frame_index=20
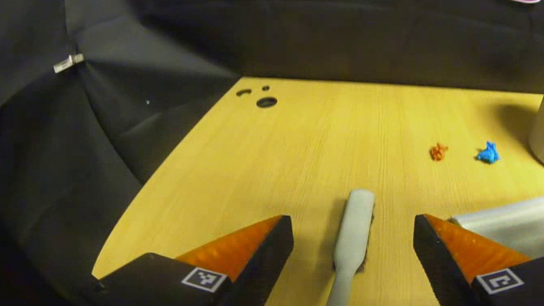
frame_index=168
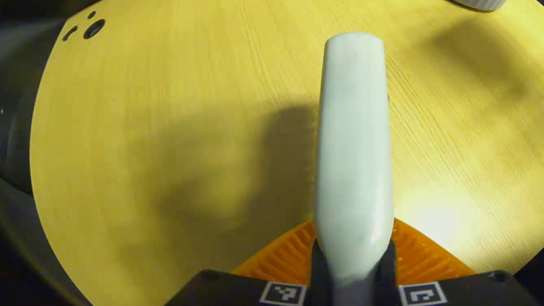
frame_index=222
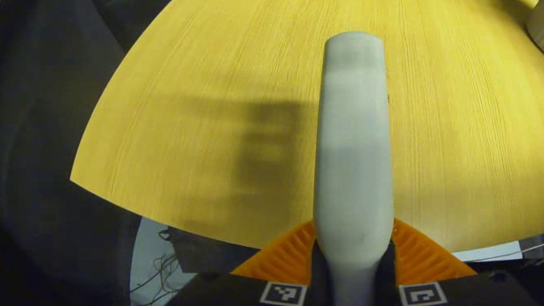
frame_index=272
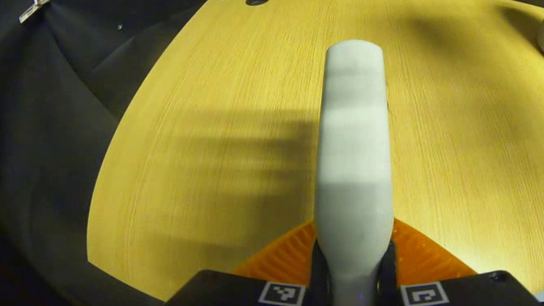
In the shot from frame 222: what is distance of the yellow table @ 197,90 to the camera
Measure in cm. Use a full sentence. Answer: Relative to the camera, the yellow table @ 197,90 sits at a depth of 31.2 centimetres.
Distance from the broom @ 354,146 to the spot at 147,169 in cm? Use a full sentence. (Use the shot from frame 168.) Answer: The actual distance between the spot at 147,169 and the broom @ 354,146 is close to 21.2 centimetres.
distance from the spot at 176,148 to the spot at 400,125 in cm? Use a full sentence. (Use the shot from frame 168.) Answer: The straight-line distance between the spot at 176,148 and the spot at 400,125 is 22.1 centimetres.
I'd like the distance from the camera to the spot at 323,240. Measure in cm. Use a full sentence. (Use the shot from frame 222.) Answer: The camera is separated from the spot at 323,240 by 10.7 centimetres.
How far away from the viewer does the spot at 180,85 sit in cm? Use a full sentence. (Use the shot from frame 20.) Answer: From the lens, the spot at 180,85 is about 72.2 centimetres away.
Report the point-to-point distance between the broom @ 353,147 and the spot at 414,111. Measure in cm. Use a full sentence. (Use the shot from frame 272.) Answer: Between the broom @ 353,147 and the spot at 414,111, the distance is 21.1 centimetres.
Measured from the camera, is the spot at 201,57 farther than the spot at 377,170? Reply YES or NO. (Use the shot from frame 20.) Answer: YES
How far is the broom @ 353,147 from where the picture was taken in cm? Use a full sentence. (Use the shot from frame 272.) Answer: The photo places the broom @ 353,147 at a depth of 11.2 centimetres.
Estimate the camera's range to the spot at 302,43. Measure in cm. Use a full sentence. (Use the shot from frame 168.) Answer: The camera is separated from the spot at 302,43 by 26.8 centimetres.
